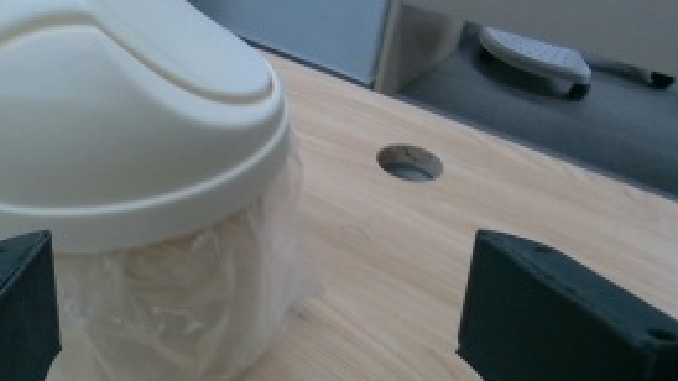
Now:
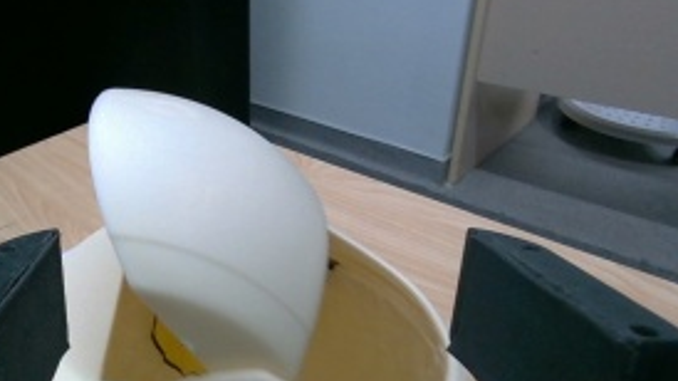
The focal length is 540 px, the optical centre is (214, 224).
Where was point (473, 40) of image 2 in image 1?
out of view
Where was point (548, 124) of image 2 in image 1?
[467, 57]
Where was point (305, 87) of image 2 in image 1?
[241, 2]
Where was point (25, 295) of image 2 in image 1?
on the gripper
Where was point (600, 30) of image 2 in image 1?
out of view
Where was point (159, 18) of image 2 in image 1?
out of view
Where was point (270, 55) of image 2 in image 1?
out of view
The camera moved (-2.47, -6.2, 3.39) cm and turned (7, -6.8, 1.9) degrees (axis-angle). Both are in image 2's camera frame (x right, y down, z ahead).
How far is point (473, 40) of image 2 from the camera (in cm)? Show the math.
Same point in image 1: out of view, so can't triangulate
Estimated depth ≈ 135.4 cm
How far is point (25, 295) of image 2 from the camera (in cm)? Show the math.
Same point in image 1: it moves with the camera, so can't triangulate
Estimated depth ≈ 7.8 cm
